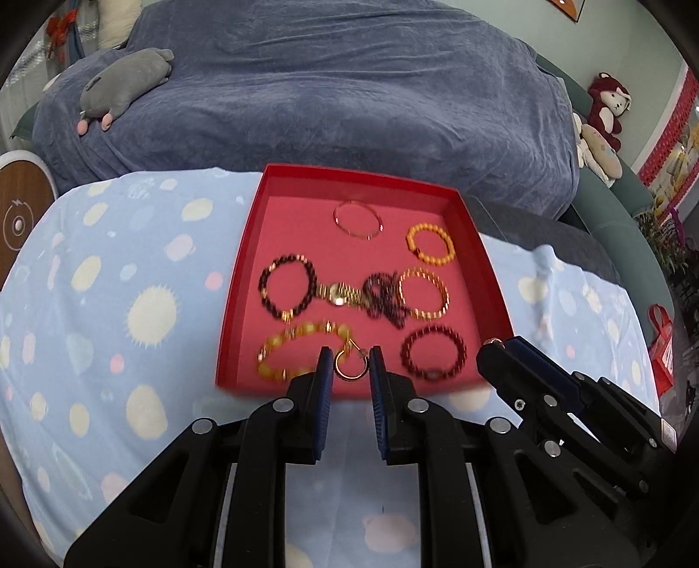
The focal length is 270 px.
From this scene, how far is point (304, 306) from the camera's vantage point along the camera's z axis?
24.0 cm

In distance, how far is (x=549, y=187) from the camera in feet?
2.693

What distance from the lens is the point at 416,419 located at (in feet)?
0.233

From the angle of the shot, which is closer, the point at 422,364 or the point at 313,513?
the point at 313,513

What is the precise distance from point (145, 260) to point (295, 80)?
796 millimetres

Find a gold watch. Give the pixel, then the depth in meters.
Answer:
(339, 294), 0.252 meters

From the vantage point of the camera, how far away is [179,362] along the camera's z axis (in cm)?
19.2

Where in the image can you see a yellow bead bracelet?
(302, 350)

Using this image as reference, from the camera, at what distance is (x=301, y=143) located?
66.6cm

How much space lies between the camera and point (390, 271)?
28.2cm

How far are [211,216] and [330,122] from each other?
1.713 ft

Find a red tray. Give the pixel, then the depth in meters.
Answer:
(245, 280), 0.227 meters

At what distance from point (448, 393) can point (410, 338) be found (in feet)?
0.207

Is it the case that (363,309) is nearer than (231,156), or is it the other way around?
(363,309)

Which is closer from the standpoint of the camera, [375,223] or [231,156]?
[375,223]

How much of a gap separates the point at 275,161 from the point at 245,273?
0.598 meters

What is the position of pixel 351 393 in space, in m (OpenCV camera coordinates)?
(0.001, 0.089, 0.208)

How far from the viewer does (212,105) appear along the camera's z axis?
57.5 centimetres

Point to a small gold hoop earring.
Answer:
(350, 365)

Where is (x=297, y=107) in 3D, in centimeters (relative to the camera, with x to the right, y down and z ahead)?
(-14.4, -48.7, 61.7)

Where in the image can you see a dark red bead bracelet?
(433, 354)

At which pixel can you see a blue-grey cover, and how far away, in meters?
(328, 88), 0.681 meters

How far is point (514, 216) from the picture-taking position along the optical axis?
16.00 inches
